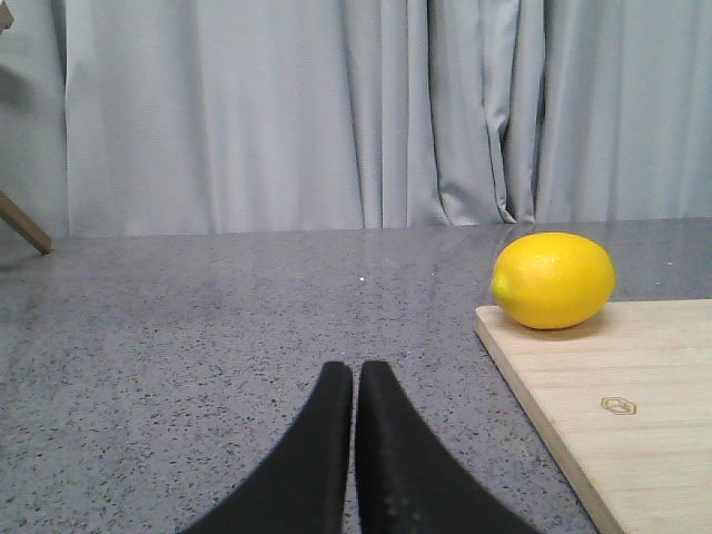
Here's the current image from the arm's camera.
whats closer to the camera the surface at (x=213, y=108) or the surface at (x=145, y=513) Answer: The surface at (x=145, y=513).
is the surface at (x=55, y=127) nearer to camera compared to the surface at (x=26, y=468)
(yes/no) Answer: no
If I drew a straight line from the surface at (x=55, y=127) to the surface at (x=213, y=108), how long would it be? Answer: approx 18.8 centimetres
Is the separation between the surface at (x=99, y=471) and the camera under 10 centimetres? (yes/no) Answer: no
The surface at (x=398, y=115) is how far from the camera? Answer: That's 69.1 centimetres.
